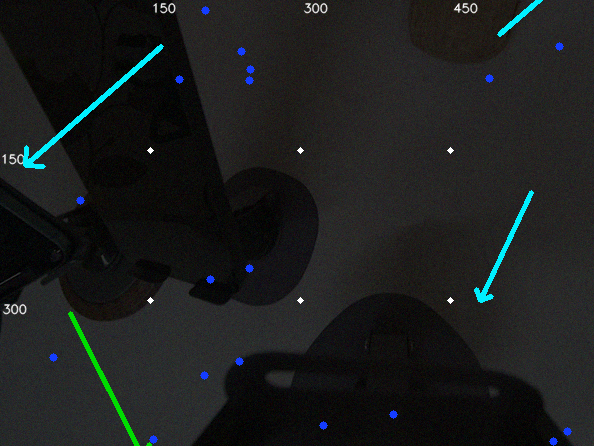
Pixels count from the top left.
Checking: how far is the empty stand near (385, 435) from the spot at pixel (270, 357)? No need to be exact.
27 millimetres

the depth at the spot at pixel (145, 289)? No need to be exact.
291 millimetres

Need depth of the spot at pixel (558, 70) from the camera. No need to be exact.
197 millimetres

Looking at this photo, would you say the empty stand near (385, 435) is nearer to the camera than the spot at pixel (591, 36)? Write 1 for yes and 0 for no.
1

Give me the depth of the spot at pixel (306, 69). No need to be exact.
269 millimetres

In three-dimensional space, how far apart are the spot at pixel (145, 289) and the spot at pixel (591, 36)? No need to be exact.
330 millimetres

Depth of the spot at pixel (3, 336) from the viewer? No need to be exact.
341 millimetres

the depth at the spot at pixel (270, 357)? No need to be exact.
74 millimetres

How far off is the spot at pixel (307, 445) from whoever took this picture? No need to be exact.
82 millimetres

